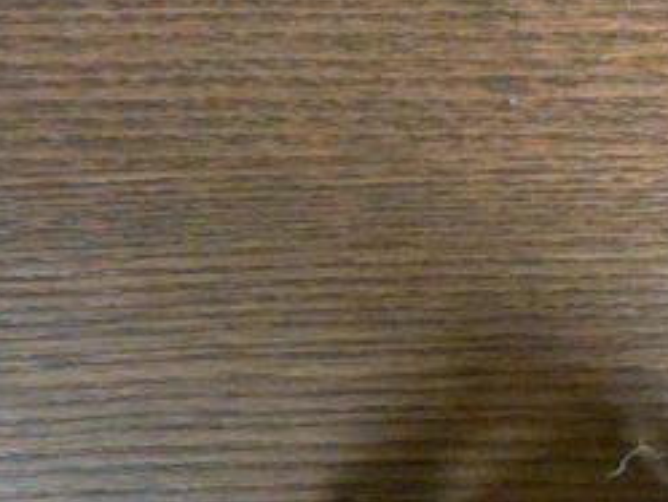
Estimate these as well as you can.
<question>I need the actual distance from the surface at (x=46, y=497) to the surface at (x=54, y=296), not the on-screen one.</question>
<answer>0.9 inches</answer>
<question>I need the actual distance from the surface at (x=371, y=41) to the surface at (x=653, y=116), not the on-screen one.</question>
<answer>1.4 inches</answer>
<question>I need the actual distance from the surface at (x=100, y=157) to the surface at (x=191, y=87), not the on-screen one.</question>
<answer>0.5 inches</answer>
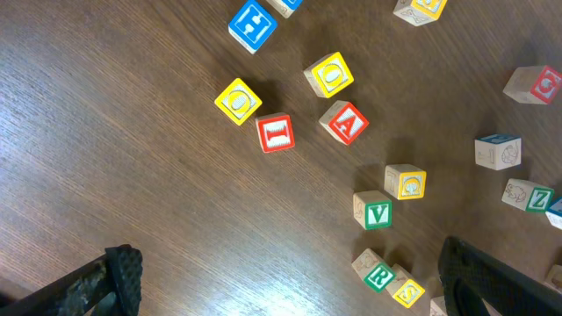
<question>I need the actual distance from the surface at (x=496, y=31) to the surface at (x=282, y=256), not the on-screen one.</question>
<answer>13.4 inches</answer>
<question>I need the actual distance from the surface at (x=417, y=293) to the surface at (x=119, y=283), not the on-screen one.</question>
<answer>13.7 inches</answer>
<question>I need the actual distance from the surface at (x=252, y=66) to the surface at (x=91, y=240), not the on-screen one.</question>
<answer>9.4 inches</answer>
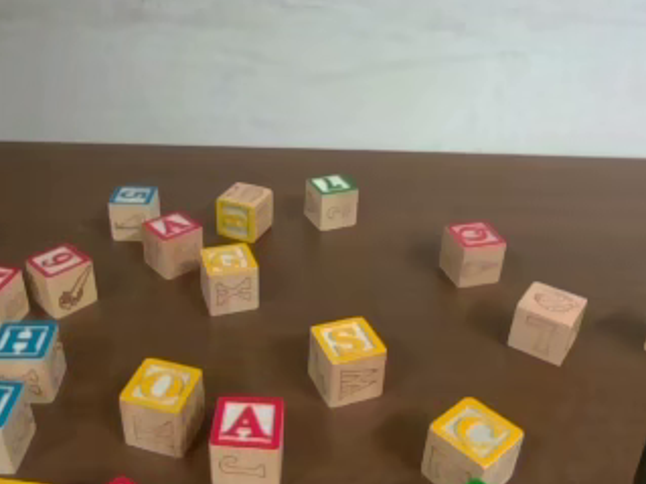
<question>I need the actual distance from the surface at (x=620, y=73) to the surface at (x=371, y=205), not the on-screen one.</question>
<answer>10.2 inches</answer>
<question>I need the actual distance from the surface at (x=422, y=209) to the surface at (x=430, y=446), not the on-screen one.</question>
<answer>10.3 inches</answer>
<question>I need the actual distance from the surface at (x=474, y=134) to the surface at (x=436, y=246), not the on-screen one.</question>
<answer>7.2 inches</answer>
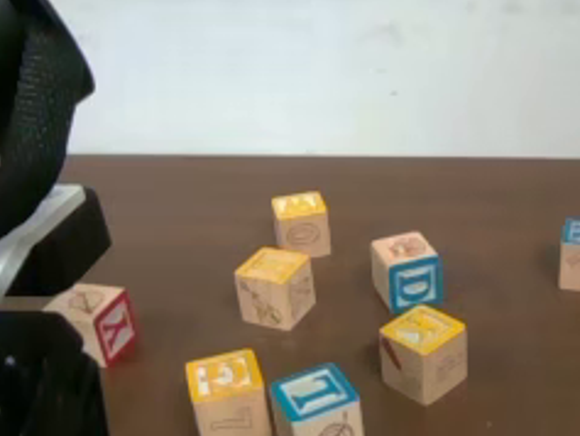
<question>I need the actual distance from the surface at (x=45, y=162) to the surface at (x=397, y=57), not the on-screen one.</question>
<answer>16.7 inches</answer>
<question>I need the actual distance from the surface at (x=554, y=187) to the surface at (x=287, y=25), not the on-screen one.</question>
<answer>9.1 inches</answer>
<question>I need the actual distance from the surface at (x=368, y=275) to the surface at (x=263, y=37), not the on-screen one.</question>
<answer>9.0 inches</answer>
